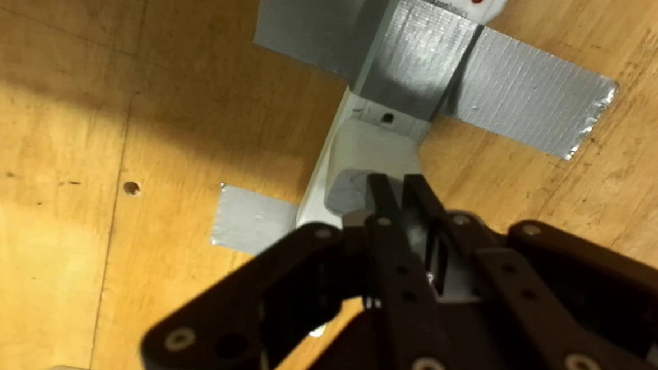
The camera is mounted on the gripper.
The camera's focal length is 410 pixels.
**Question:** Which has the larger depth value, the surface at (247, 55) or the surface at (184, 175)?
**Answer:** The surface at (184, 175), it's more distant.

**Question:** Distance between the surface at (220, 120) and the surface at (591, 105) please
**Answer:** Best guess: 0.200m.

**Question:** Work out how far the surface at (652, 346) is from the camera's viewpoint.
**Answer:** Maybe 0.090m.

**Question:** Can you tell how far the surface at (591, 105) is from the camera?
**Answer:** Depth: 0.219m.

**Question:** Check which of the surface at (220, 120) and the surface at (385, 324) is farther from the camera.
**Answer:** The surface at (220, 120) is farther.

